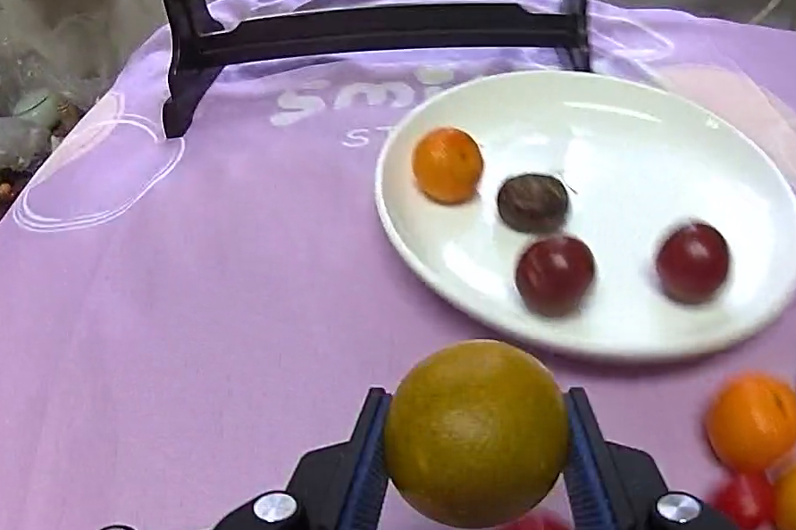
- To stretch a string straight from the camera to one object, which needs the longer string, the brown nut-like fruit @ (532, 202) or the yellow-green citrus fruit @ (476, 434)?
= the brown nut-like fruit
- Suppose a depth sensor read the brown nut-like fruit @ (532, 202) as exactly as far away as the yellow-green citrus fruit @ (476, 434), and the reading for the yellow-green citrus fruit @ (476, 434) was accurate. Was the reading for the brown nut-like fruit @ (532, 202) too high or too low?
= too low
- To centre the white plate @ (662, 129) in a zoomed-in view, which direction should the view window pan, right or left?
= right
